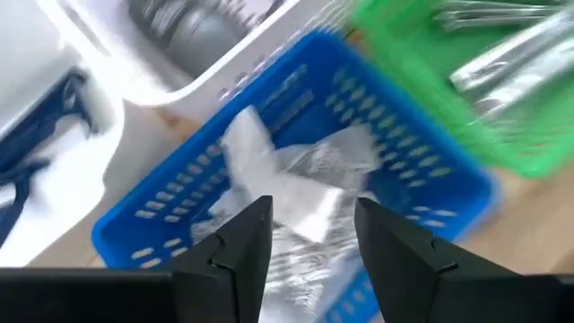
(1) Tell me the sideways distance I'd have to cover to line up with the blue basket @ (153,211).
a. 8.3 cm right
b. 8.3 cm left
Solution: b
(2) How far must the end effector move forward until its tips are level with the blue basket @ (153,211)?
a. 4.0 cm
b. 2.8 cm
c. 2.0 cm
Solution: a
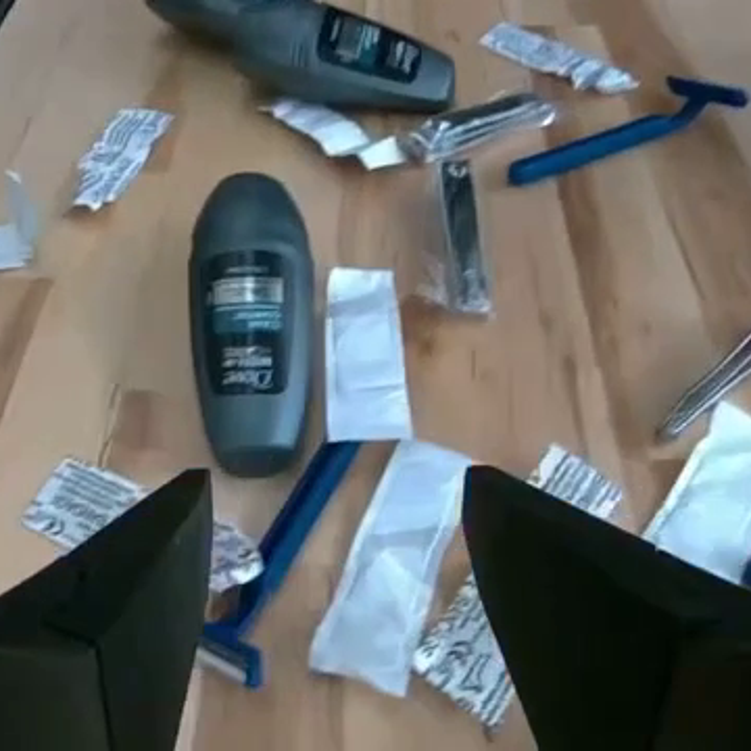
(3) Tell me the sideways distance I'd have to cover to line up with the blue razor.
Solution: 0.8 cm left.
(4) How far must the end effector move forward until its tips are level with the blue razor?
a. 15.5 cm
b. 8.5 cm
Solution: b
